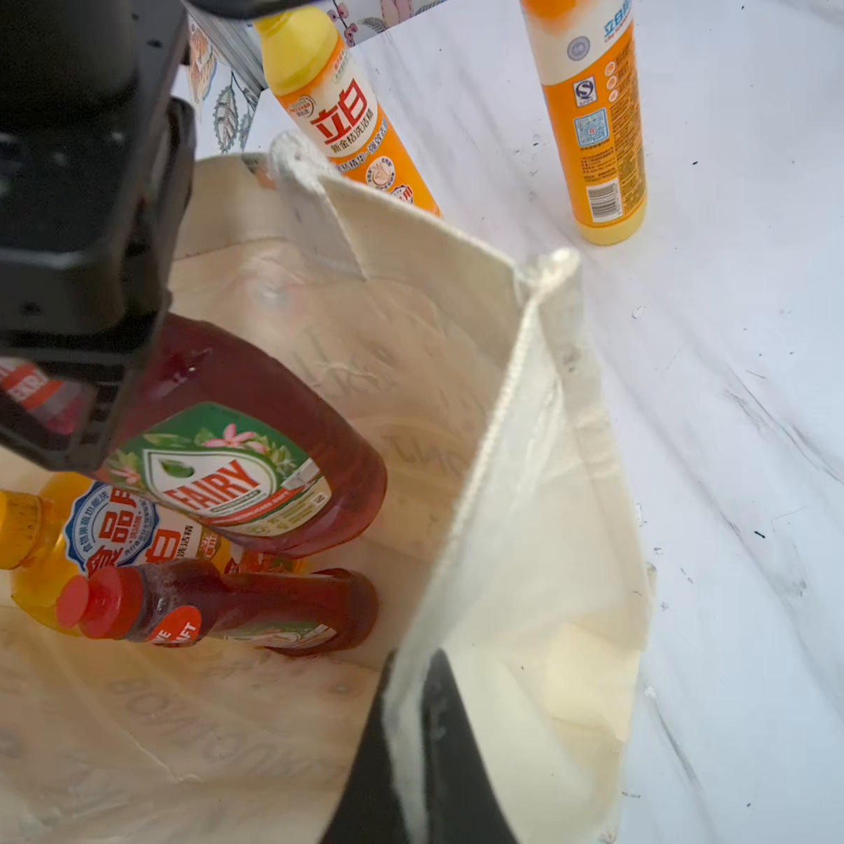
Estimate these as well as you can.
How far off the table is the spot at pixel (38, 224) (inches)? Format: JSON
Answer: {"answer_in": 12}
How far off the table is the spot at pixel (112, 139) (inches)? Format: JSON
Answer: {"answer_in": 12}
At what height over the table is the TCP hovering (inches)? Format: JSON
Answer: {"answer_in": 9}
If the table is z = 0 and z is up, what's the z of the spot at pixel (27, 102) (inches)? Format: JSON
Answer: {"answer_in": 13}
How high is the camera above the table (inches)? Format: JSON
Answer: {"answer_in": 13}
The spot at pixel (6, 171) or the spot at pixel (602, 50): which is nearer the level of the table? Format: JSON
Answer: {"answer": "spot at pixel (602, 50)"}
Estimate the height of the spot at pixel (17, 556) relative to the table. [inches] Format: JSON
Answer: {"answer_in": 8}
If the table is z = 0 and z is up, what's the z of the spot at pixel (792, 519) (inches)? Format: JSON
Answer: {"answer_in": 0}
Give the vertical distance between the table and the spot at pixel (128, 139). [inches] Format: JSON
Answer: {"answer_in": 12}
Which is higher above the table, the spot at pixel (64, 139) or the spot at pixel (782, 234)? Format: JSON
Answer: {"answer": "spot at pixel (64, 139)"}
